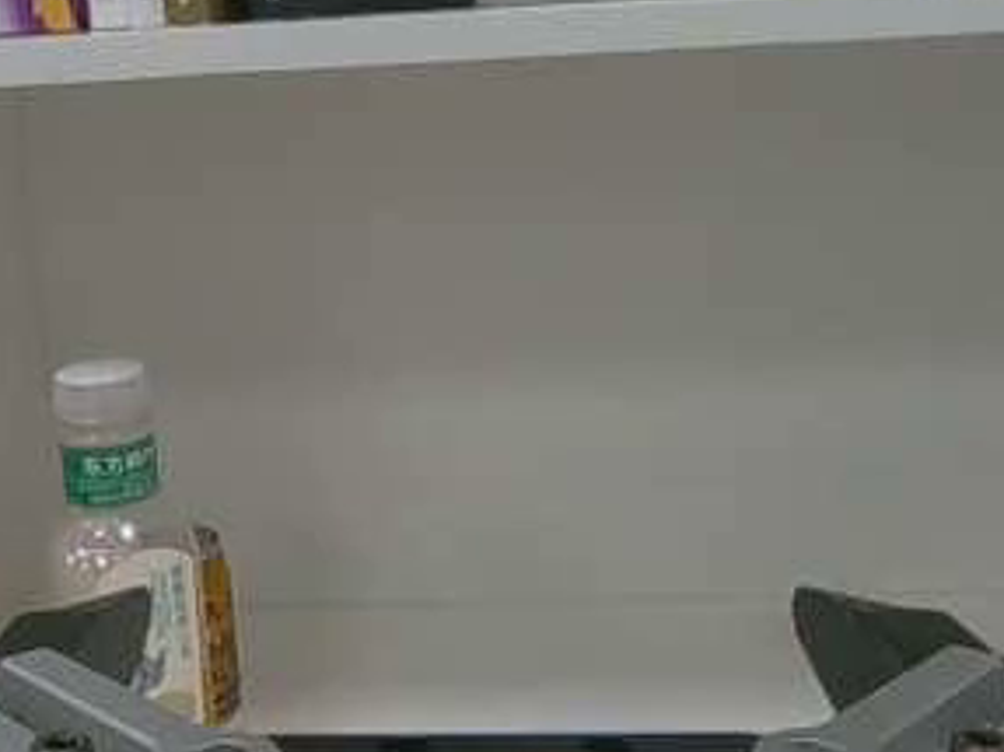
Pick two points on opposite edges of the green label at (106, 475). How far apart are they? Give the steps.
Actual span: about 3.8 cm
Edge pixels: (63, 481), (160, 468)
Apparent span = sqrt((160 - 63)^2 + (481 - 468)^2) = 98 px
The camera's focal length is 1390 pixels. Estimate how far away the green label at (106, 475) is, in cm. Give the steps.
Depth = focal length * actual span / apparent span = 1390 * 3.8 / 98 = 53.9 cm
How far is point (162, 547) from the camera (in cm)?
54.0
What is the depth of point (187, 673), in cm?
57.2
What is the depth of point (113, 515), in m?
0.558
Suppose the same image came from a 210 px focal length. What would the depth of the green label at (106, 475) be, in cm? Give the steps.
Depth = focal length * actual span / apparent span = 210 * 3.8 / 98 = 8.1 cm
